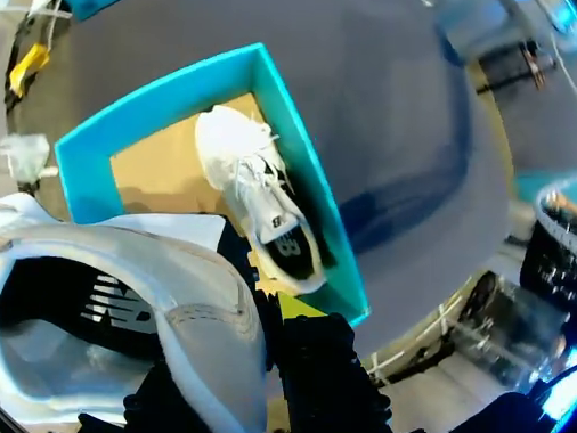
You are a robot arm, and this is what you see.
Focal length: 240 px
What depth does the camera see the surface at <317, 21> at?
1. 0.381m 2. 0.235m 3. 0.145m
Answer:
1. 0.381m
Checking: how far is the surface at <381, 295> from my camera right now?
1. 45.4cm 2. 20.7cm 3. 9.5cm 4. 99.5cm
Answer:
1. 45.4cm
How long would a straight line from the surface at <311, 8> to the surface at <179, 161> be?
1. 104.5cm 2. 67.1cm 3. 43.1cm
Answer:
3. 43.1cm
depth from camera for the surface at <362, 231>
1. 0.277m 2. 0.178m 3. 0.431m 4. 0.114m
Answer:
3. 0.431m
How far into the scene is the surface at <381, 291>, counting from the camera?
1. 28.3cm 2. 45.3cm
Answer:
2. 45.3cm
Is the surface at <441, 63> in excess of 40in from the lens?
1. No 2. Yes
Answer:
1. No
